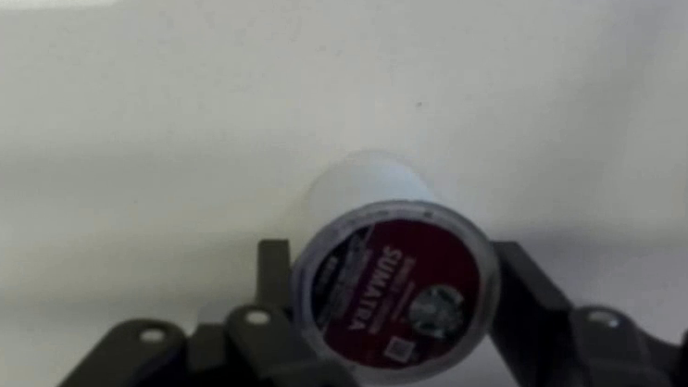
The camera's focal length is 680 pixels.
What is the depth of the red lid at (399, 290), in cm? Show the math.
Real span ≈ 4.9 cm
Endpoints: (312, 236), (481, 341)
Apparent span = √((481 − 312)² + (341 − 236)²) = 199 px
Depth = focal length × real span ÷ apparent span = 680 × 4.9 ÷ 199 = 16.7 cm
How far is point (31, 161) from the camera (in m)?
0.202
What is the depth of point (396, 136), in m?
0.195
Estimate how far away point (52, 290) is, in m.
0.221
